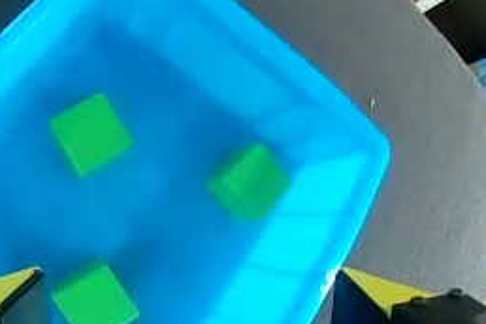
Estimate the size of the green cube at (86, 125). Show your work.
Physical span ≈ 2.9 cm
Opposite edges: (75, 106), (107, 162)
Span in pixels = √((107 - 75)² + (162 - 106)²) = 64 px
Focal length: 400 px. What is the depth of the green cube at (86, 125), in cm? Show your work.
Distance = focal length × physical span / span in pixels = 400 × 2.9 / 64 = 18.1 cm
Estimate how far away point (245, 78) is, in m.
0.199
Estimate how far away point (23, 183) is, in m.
0.186
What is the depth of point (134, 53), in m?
0.217
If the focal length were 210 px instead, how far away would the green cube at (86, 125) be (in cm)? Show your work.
Distance = focal length × physical span / span in pixels = 210 × 2.9 / 64 = 9.5 cm
